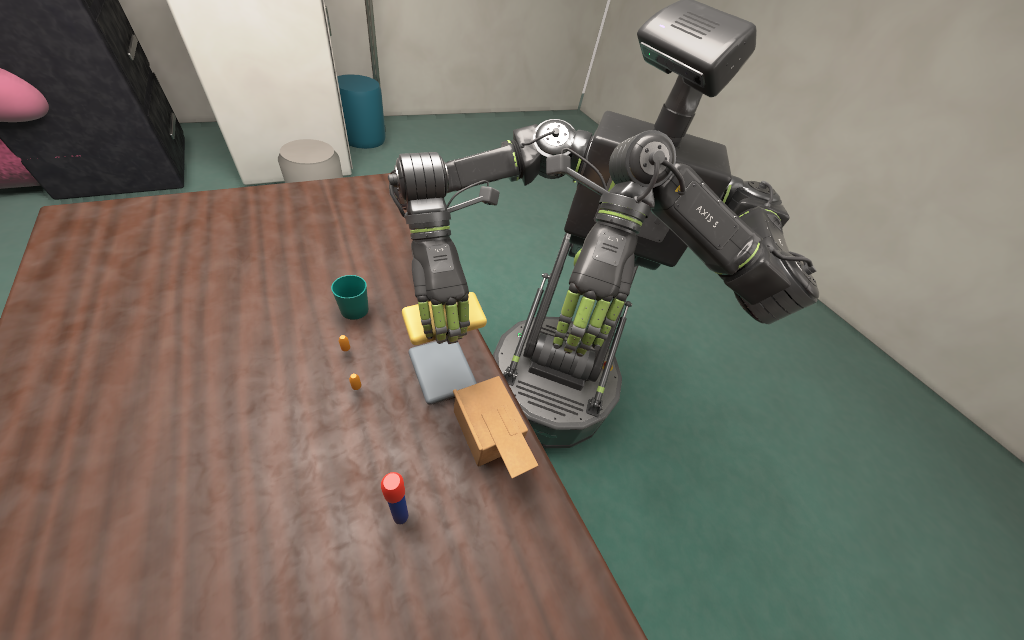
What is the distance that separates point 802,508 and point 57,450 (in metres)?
2.17

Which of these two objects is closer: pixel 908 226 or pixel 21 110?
pixel 21 110

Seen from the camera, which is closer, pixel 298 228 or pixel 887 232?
pixel 298 228

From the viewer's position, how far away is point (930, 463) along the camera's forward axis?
5.729 feet

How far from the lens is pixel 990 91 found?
5.384 feet

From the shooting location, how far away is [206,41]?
1720 millimetres

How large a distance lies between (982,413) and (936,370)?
0.849ft

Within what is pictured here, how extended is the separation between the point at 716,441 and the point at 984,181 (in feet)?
5.71

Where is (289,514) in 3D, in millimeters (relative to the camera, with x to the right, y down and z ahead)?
(-348, 305, 583)

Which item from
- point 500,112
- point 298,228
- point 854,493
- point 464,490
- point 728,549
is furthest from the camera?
point 500,112

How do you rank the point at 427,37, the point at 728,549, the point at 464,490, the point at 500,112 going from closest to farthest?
the point at 464,490
the point at 728,549
the point at 427,37
the point at 500,112

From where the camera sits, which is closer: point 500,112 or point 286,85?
point 286,85

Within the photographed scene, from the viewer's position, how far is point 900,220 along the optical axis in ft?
6.55

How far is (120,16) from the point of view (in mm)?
1866

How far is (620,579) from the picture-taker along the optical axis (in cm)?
124.1

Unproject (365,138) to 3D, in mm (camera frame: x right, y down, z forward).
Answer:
(-1051, -1302, 2669)

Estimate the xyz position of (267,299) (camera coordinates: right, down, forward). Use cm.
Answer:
(-55.0, -4.6, 83.6)

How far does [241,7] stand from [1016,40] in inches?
131.78

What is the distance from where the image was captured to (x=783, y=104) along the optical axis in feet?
7.63

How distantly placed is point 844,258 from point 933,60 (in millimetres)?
987

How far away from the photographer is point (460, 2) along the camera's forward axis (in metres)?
2.77

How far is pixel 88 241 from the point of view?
2.819 ft

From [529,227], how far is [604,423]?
136.9cm
